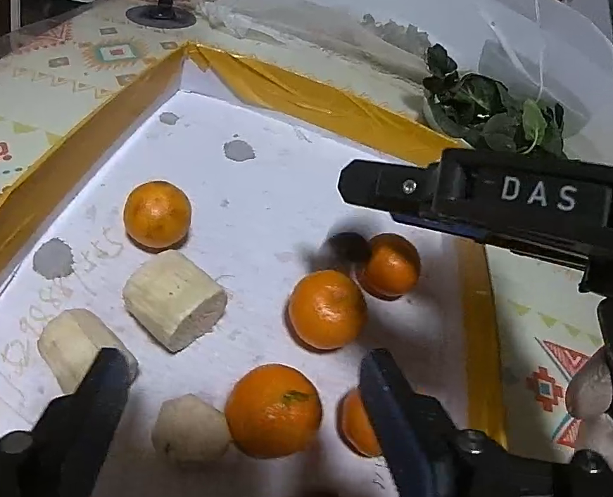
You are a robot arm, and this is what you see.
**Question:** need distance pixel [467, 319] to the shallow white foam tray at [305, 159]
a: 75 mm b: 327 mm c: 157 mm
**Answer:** c

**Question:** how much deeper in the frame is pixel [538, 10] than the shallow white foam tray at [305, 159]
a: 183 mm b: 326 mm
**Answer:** a

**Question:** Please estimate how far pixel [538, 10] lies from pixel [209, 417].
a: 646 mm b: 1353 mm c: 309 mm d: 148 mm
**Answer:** a

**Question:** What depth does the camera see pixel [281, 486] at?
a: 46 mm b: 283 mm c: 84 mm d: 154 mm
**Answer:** d

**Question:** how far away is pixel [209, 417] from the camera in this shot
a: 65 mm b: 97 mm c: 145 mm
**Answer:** c

